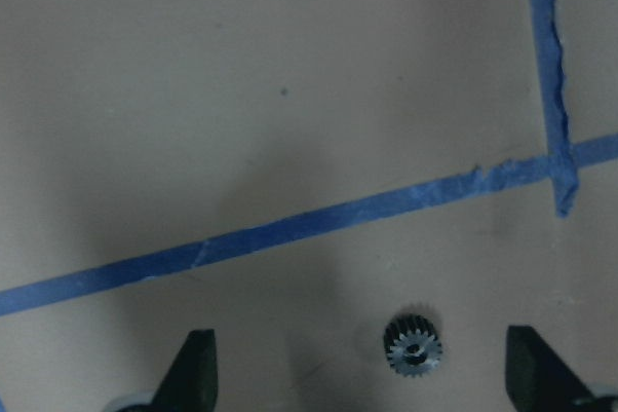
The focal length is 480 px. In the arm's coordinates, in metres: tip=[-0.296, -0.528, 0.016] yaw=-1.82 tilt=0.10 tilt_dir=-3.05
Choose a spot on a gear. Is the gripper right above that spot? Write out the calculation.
Gear: at (413, 345)
Spot straight below the gripper: (350, 297)
Gap right in the image ≈ 0.025 m
Gap up in the image ≈ -0.020 m
Image right, in the arm's axes = (cos(yaw), sin(yaw)) = (cos(-1.82), sin(-1.82)) = (-0.247, -0.969)
Image up, in the arm's axes = (-sin(yaw), cos(yaw)) = (0.969, -0.247)
Move = gap right * image right + gap up * image up = 0.025 * (-0.247, -0.969) + (-0.020) * (0.969, -0.247) = (-0.026, -0.019) m
New position = tip + move = (-0.296, -0.528) + (-0.026, -0.019) = (-0.322, -0.547) m
Distance to move = sqrt((-0.026)^2 + (-0.019)^2) = 0.032 m
Lined up (within 0.02 m)? 0.032 >= 0.02, so no
